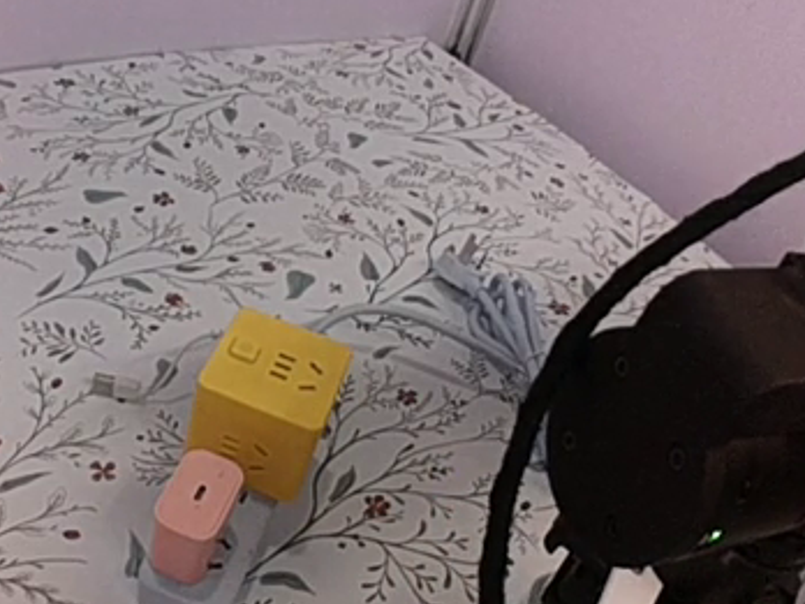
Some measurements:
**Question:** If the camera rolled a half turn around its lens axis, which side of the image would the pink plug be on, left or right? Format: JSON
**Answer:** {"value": "right"}

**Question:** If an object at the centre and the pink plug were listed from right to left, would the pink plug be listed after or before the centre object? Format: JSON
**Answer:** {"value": "after"}

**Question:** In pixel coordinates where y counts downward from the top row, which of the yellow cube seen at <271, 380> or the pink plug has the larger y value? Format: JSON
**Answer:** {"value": "the pink plug"}

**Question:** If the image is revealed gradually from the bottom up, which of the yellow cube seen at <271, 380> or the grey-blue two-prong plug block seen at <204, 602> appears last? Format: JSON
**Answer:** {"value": "the yellow cube"}

